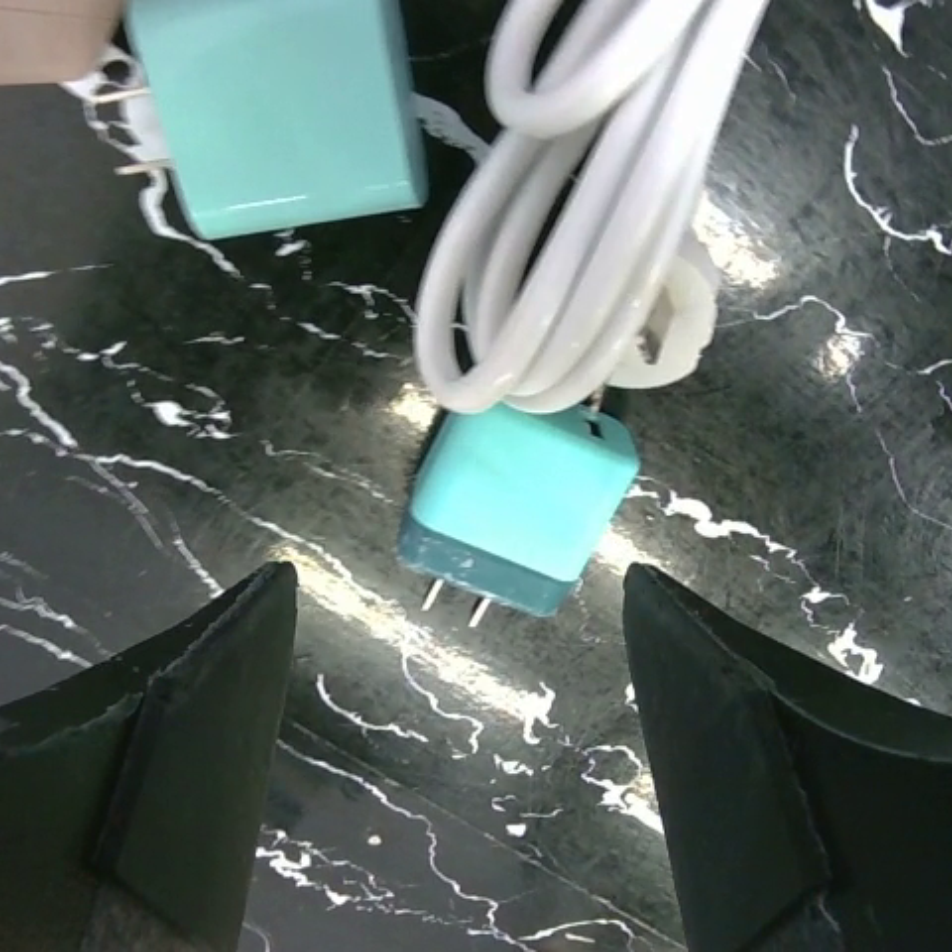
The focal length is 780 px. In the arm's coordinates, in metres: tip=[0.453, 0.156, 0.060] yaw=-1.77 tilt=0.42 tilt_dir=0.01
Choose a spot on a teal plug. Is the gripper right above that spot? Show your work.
Teal plug: pixel (520, 490)
Spot straight below the gripper: (468, 530)
Error right in the image ≈ 0.010 m
Error up in the image ≈ 0.009 m
Image right, in the arm's axes = (cos(yaw), sin(yaw)) = (cos(-1.77), sin(-1.77)) = (-0.198, -0.980)
Image up, in the arm's axes = (-sin(yaw), cos(yaw)) = (0.980, -0.198)
Move = error right × image right + error up × image up = 0.010 × (-0.198, -0.980) + 0.009 × (0.980, -0.198) = (0.007, -0.012) m
Target = tip + move = (0.453, 0.156) + (0.007, -0.012) = (0.460, 0.144) m
Distance to move = √(0.007² + (-0.012)²) = 0.014 m
Lined up (within 0.02 m)? 0.014 < 0.02, so yes
